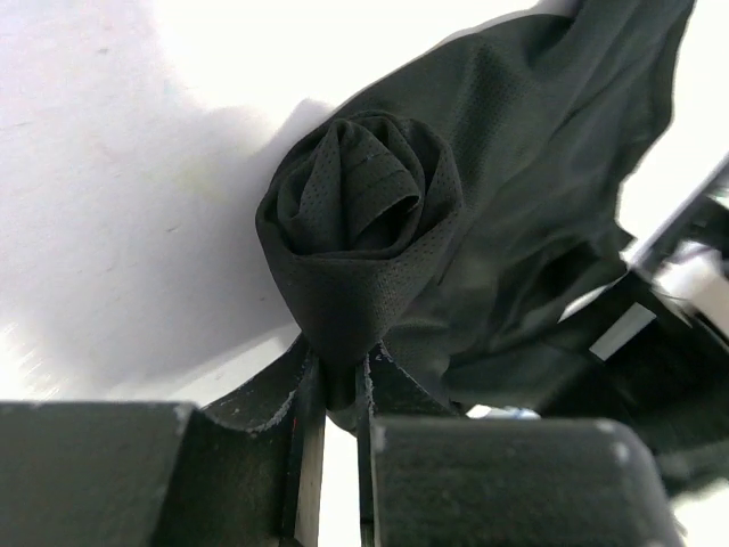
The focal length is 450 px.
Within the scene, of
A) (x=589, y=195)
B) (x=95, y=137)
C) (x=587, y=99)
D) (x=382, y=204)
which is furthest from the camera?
(x=589, y=195)

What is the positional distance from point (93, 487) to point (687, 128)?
0.437 metres

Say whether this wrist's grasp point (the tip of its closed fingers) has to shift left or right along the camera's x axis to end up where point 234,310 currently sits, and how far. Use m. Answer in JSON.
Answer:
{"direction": "left", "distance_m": 0.032}

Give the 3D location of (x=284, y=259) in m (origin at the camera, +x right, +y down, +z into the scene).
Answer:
(-0.018, -0.004, 0.104)

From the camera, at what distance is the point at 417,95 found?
135mm

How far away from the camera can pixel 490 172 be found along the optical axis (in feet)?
0.562

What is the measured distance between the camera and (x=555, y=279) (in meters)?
0.265

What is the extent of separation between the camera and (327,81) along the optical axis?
0.114 m

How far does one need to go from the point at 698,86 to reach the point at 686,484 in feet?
0.921

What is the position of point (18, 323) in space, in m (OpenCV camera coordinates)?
(-0.073, 0.010, 0.094)

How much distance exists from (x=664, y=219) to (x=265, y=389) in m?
0.498

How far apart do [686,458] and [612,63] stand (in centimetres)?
17.3

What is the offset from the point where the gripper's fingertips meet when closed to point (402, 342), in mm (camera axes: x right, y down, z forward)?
(23, 11, 42)

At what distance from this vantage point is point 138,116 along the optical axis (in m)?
0.089

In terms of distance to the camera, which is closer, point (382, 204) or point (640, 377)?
point (382, 204)

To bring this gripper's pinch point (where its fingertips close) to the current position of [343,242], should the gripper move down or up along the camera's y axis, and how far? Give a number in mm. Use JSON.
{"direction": "up", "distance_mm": 26}

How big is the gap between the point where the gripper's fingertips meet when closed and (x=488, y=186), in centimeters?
8.1

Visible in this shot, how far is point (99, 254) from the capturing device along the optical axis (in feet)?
0.321

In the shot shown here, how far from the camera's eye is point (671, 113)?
272mm

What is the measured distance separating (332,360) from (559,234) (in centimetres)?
20.0

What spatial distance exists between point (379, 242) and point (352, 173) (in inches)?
0.71

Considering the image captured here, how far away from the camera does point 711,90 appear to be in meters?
0.337

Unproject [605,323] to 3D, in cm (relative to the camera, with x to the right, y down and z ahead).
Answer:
(12.6, 2.4, 23.0)

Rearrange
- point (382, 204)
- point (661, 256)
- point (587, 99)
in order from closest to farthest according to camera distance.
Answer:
point (382, 204) → point (587, 99) → point (661, 256)

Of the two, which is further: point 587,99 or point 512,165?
point 587,99

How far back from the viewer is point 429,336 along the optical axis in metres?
0.206

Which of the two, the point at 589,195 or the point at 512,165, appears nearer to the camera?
the point at 512,165
